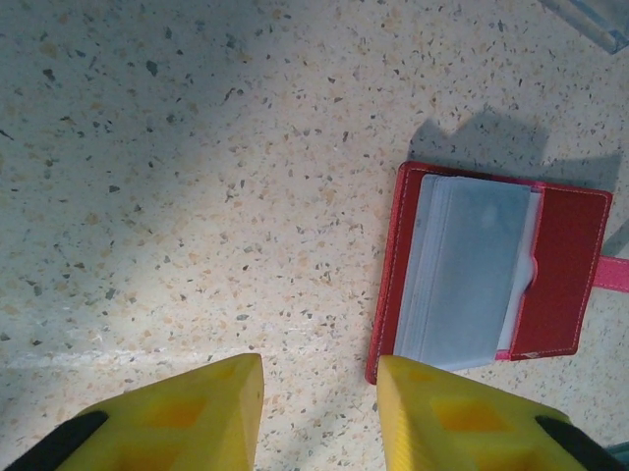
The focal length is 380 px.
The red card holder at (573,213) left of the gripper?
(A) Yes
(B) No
(B) No
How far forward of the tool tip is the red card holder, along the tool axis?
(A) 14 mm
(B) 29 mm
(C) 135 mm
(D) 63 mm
(C) 135 mm
